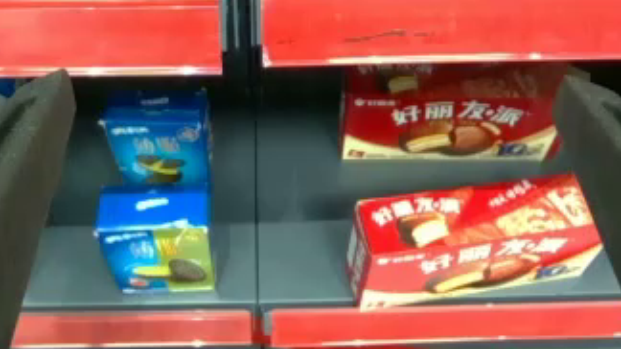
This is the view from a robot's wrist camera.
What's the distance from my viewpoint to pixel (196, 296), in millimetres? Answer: Close to 644mm.
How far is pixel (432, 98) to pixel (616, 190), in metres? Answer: Approximately 0.600m.
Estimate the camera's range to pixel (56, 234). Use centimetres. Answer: It's 63.2cm away.
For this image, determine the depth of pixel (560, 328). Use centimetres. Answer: It's 69.7cm away.
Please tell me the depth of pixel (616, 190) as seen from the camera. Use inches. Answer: The depth is 4.2in.
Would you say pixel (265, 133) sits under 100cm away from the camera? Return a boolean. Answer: True
